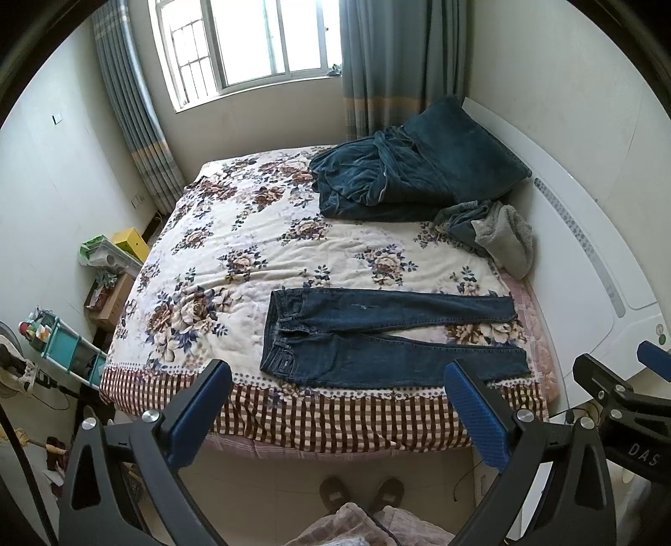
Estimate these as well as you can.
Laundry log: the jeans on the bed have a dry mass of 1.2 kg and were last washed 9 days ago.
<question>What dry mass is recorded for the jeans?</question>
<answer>1.2 kg</answer>
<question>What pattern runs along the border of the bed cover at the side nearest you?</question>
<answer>It has a brown and white checked pattern.</answer>
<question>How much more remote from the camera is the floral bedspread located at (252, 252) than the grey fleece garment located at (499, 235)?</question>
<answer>around 192 mm</answer>
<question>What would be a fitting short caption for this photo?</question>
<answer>Trousers laid out on a bed</answer>
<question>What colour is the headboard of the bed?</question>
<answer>White</answer>
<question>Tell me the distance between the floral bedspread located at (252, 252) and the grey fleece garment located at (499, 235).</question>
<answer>around 1120 mm</answer>
